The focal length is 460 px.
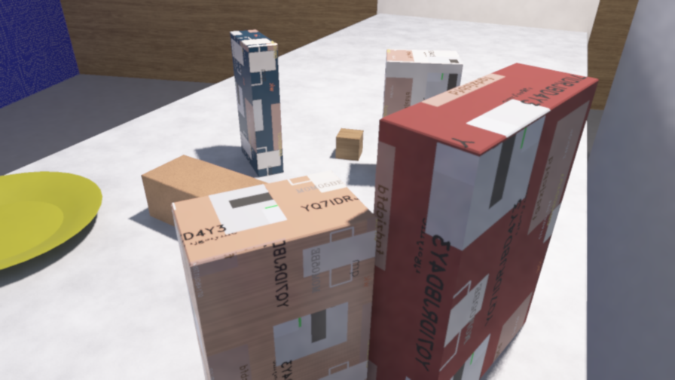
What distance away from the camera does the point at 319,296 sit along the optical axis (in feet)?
0.871

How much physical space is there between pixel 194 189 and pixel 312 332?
10.85 inches

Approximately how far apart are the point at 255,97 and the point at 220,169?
10.8 centimetres

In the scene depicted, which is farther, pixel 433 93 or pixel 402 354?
pixel 433 93

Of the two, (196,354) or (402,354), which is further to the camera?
(196,354)

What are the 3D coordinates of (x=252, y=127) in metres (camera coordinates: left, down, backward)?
(0.112, -0.083, -0.614)

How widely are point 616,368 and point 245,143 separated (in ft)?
2.224

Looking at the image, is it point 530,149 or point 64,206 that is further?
point 64,206

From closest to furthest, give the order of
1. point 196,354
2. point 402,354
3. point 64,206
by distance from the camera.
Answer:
point 402,354 < point 196,354 < point 64,206

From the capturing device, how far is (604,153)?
1385mm

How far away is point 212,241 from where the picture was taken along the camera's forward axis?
23.5 cm

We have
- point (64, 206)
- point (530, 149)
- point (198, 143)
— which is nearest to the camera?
point (530, 149)

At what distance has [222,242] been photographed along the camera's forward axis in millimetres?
234

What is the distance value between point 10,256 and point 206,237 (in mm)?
367

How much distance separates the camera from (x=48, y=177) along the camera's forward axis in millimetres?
596

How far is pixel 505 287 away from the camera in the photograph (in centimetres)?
32.1

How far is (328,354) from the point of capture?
293 mm

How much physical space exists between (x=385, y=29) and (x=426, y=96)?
1.059 meters

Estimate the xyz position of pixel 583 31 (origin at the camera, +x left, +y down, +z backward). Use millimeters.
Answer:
(-814, -525, -1535)

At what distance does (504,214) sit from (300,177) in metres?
0.124

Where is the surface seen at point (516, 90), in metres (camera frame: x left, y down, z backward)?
(-0.108, -0.060, -0.281)

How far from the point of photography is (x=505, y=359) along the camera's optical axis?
38.1 centimetres

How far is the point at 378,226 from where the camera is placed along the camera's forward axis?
0.269 metres
